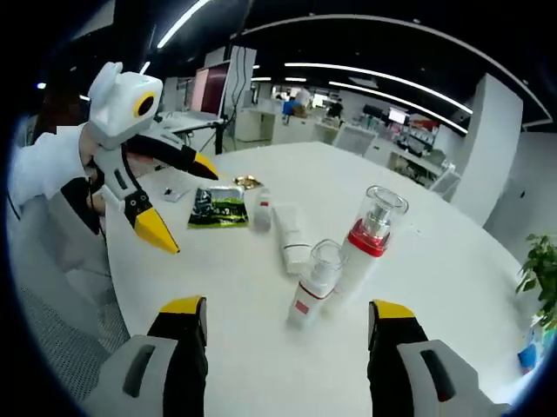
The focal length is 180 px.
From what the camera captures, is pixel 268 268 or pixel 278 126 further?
pixel 278 126

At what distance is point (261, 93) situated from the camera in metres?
4.70

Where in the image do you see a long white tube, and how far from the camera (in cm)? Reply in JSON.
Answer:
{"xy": [291, 231], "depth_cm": 30.1}

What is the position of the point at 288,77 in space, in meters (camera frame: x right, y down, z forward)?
(-0.031, -4.235, 4.433)

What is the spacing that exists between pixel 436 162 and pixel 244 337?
156.30 inches

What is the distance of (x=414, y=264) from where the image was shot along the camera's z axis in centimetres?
31.6

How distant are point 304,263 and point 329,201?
25.4cm

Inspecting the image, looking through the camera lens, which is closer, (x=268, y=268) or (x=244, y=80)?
(x=268, y=268)

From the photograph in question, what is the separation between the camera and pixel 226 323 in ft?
0.60

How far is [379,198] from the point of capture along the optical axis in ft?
0.45

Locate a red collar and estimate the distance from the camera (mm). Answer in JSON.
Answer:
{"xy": [365, 245], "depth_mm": 147}

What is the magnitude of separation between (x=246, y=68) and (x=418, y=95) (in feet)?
15.26

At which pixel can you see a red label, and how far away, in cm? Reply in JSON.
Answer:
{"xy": [264, 208], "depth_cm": 34.3}

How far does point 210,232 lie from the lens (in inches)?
12.04

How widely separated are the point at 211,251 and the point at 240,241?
53 mm

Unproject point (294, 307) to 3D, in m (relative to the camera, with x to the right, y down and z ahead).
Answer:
(0.005, 0.095, 0.176)

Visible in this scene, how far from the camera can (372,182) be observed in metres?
0.67

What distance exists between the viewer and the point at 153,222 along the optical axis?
12.7 cm

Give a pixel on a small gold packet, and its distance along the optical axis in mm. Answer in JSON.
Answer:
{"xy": [245, 182], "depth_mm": 476}

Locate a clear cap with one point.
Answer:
(314,282)

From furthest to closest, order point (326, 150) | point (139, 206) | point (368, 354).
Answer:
point (326, 150) → point (368, 354) → point (139, 206)

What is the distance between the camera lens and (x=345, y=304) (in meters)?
0.20
